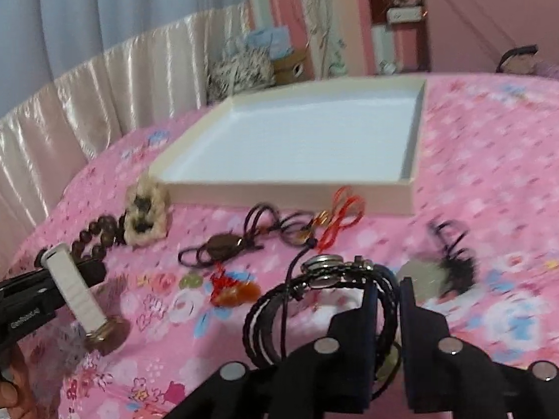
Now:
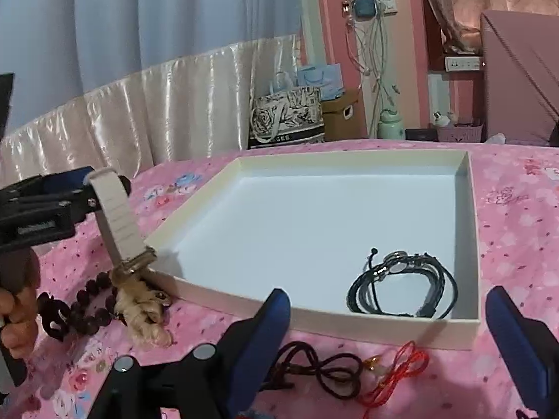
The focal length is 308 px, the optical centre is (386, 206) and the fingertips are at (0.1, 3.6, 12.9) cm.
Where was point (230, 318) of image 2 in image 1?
[213, 212]
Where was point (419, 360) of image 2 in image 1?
[356, 203]
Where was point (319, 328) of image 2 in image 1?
[282, 201]
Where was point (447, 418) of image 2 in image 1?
[383, 250]
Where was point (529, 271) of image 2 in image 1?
[447, 151]
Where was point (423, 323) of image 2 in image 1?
[365, 185]
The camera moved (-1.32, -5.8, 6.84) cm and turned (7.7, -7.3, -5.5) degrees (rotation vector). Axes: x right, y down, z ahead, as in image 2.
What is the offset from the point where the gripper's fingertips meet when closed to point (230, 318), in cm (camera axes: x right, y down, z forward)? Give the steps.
In image 1: (213, 212)
Lens distortion: too large to triangulate
Depth ≈ 21.1 cm
Right of the camera ≈ -12.4 cm
Down from the camera ≈ 8.9 cm
Offset = (right, down, depth) - fingertips = (-12.4, 8.9, 21.1) - (0.1, 3.6, 12.9) = (-12.5, 5.3, 8.2) cm
Between the fingers? no
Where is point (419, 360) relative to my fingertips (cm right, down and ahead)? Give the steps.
In image 1: (356, 203)
Lens distortion: too large to triangulate
Depth ≈ 17.3 cm
Right of the camera ≈ 2.1 cm
Down from the camera ≈ 9.6 cm
Offset = (right, down, depth) - fingertips = (2.1, 9.6, 17.3) - (0.1, 3.6, 12.9) = (2.0, 6.0, 4.4) cm
Between the fingers? no
